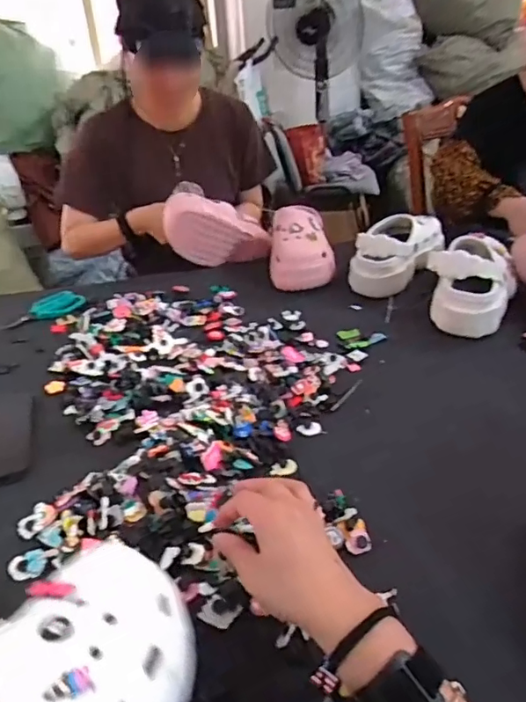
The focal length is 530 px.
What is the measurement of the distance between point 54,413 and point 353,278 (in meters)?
0.519

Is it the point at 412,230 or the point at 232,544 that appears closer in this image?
the point at 232,544

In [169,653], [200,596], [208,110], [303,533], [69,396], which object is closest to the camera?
[169,653]

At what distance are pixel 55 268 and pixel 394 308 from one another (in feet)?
6.148

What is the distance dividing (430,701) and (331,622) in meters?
0.069

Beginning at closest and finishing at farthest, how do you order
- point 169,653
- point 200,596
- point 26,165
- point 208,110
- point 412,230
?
point 169,653
point 200,596
point 412,230
point 208,110
point 26,165

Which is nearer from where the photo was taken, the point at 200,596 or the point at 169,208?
the point at 200,596

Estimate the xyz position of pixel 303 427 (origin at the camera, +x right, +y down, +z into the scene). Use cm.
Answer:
(4.7, 9.1, 62.8)

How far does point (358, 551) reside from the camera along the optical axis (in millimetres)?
480

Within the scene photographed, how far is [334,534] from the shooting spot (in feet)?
1.611

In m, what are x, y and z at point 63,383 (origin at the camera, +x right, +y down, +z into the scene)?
(-0.273, 0.045, 0.726)

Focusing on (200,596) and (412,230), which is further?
(412,230)

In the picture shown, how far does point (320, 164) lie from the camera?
2.473 meters

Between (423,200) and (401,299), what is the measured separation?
31.87 inches

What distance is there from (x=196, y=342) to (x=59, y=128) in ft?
6.286

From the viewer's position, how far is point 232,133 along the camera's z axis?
118.7 centimetres

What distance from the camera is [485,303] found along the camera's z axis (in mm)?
743

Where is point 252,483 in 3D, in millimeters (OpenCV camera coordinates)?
(-9, 112, 447)

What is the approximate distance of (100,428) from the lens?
641 mm

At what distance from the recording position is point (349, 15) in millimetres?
2469

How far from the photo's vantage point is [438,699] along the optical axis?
306 mm

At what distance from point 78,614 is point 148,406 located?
364mm

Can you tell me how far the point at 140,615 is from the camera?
13.73 inches
